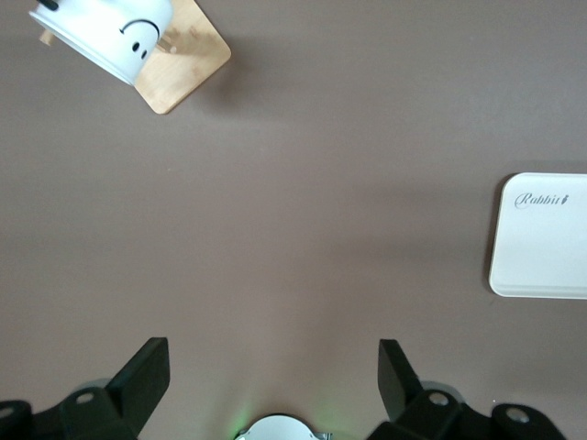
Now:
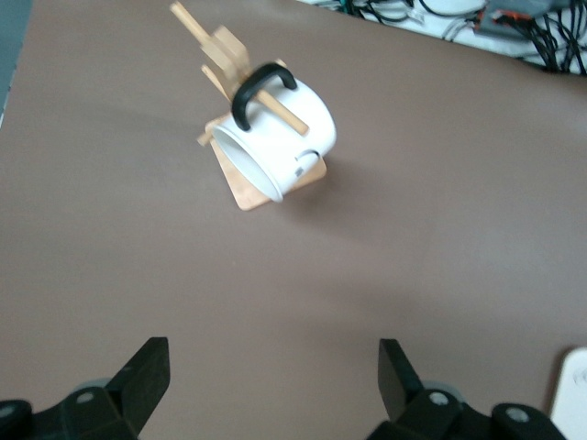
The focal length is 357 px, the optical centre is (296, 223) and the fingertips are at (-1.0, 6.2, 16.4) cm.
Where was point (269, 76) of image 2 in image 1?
out of view
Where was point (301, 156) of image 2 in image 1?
[126, 27]
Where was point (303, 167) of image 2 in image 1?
[140, 41]
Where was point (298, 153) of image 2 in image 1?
[122, 24]
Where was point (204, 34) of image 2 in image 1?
out of view
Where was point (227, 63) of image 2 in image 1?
out of view
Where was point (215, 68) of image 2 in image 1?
out of view
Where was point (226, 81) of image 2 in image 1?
out of view
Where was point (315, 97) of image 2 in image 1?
out of view
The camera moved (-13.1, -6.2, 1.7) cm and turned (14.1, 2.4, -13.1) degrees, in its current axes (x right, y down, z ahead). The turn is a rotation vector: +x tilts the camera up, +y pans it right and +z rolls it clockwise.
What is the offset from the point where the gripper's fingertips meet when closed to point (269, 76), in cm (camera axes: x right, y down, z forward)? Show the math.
Match in image 1: out of view, so can't triangulate
Depth ≈ 28.4 cm
Right of the camera = (x − centre x) × depth / focal length = (269 − 296) × 28.4 / 357 = -2.1 cm
Down from the camera = (y − centre y) × depth / focal length = (76 − 223) × 28.4 / 357 = -11.7 cm
Offset = (right, down, depth) − fingertips = (-2.1, -11.7, 28.4) − (-1.0, 6.2, 16.4) = (-1.1, -17.9, 12.0) cm
Is that point where the fingertips would close? no
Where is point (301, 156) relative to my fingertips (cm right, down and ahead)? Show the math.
Match in image 1: (126, 27)
Lens distortion: small
Corrected for the turn = (126, 27) rotated by (-14.1, -2.4, 13.1) degrees = (162, 96)
Disparity in x = 162 − 301 = -139 px
Pixels from centre = 162 − 296 = -134 px
Depth = (focal length × move right − pixels from centre × move ahead) / disparity = (357 × (-13.1) − (-134) × 1.7) / (-139) = (-4676.7 − (-227.8)) / (-139) = -4448.9 / (-139) = 32.0 cm
Right of the camera = (x − centre x) × depth / focal length = (301 − 296) × 32.0 / 357 = 0.4 cm
Down from the camera = (y − centre y) × depth / focal length = (156 − 223) × 32.0 / 357 = -6.0 cm
Offset = (right, down, depth) − fingertips = (0.4, -6.0, 32.0) − (-1.0, 6.2, 16.4) = (1.4, -12.2, 15.6) cm
Is that point where the fingertips would close? no
